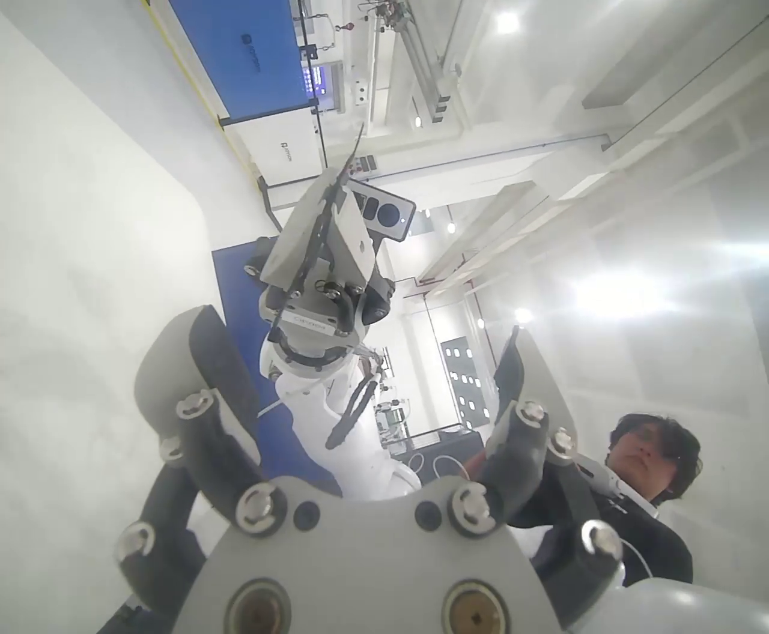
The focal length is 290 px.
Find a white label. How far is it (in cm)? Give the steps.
Position in the image: (327, 329)
Edge pixels: (282, 315), (334, 331)
Span in the image = √((334 - 282)² + (331 - 315)²) = 54 px
Physical span ≈ 3.5 cm
Distance from the camera = focal length × physical span / span in the image = 290 × 3.5 / 54 = 18.8 cm
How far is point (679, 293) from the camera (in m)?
4.114
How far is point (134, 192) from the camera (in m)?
0.416
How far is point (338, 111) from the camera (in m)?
5.142
